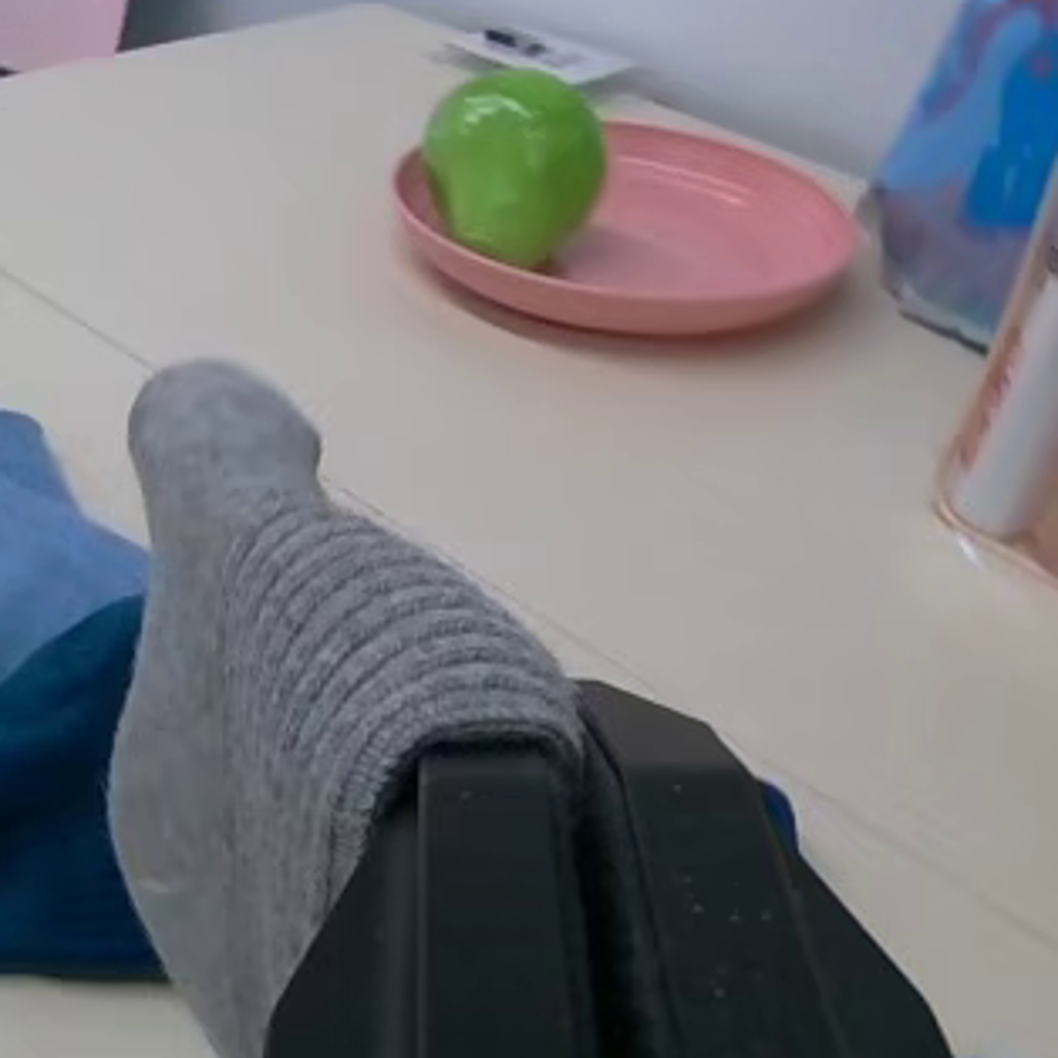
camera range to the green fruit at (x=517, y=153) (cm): 50.9
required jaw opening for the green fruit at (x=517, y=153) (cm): 7.4
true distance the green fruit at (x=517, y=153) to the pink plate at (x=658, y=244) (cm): 9.2
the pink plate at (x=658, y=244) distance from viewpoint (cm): 57.2
